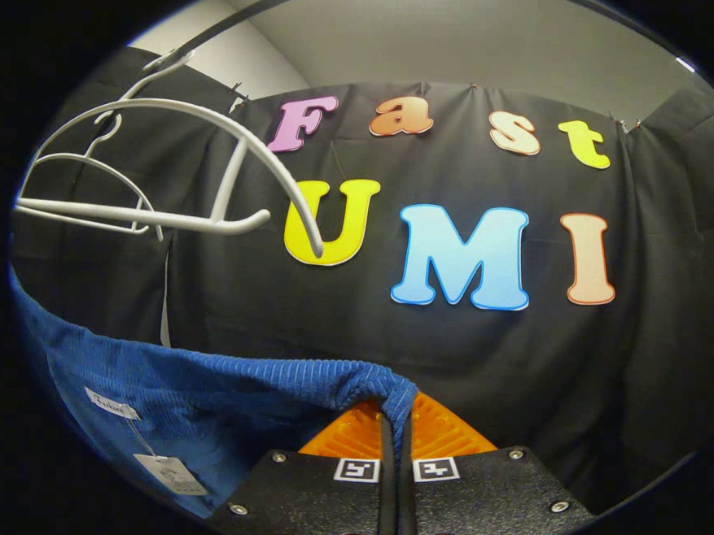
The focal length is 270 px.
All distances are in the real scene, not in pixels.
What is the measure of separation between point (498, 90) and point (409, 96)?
0.363 m

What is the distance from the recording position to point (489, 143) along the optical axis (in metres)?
0.649

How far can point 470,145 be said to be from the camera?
2.189 ft

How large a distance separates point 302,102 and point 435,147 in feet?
2.023

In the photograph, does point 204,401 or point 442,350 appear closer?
point 204,401

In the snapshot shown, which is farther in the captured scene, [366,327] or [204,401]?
[366,327]

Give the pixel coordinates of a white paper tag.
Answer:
(171,472)

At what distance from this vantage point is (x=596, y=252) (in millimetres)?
483

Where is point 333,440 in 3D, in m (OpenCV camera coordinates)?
(-0.013, 0.079, 0.085)

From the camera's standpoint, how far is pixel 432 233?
655mm

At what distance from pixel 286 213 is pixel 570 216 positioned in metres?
0.851

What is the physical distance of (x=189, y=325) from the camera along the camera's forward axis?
2.673ft

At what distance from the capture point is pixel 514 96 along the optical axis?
0.660m

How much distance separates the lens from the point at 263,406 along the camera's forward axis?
0.473ft

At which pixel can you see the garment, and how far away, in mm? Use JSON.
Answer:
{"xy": [199, 395], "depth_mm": 134}

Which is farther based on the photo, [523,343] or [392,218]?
[392,218]

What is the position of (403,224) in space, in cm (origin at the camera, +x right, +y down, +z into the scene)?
(12.3, -13.0, 68.5)

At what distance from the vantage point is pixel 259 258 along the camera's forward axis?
800 mm

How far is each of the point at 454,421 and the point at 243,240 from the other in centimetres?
87.4
